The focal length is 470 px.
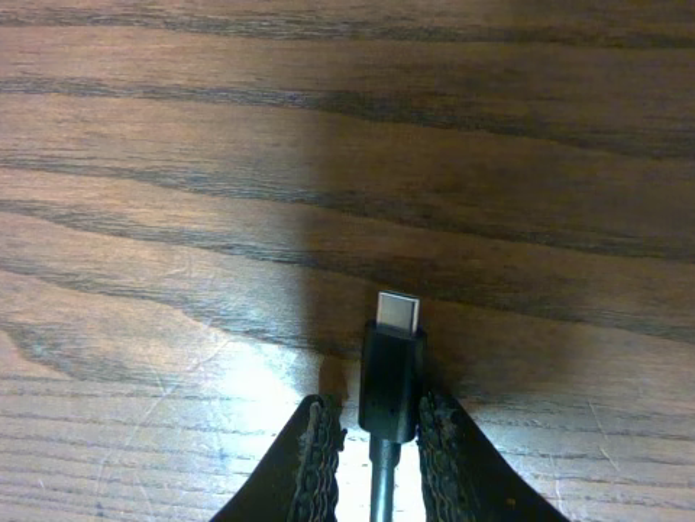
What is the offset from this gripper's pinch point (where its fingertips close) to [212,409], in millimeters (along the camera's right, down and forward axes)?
(-32, -1, 10)

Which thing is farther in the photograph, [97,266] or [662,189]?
[97,266]

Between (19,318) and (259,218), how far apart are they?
0.062 metres

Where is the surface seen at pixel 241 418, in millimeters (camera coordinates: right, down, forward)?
(-23, 35, 105)

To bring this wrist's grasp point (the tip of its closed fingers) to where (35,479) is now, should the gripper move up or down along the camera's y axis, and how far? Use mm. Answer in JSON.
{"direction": "down", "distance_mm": 20}

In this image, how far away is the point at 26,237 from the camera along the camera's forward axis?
102 millimetres

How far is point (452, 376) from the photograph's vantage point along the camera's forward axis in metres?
0.094

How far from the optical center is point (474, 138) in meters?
0.083

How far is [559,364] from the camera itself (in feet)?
0.296

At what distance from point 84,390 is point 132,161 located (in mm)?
55

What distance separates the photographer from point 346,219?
90 mm

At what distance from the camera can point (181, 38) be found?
86 millimetres

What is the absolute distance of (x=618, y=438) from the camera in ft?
0.302

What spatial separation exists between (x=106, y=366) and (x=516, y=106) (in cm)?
10.1

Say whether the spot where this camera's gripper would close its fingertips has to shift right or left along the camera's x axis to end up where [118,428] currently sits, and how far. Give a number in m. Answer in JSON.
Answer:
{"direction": "left", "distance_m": 0.056}

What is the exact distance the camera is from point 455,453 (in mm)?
71

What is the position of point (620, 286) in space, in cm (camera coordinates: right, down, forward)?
(5.0, 0.5, 8.5)

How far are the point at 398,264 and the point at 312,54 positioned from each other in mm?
41

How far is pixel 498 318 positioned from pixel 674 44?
5.5cm

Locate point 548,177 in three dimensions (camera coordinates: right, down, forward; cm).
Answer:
(3.6, -1.5, 8.2)

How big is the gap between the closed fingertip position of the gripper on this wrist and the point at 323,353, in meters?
0.017

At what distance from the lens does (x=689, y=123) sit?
3.02 inches
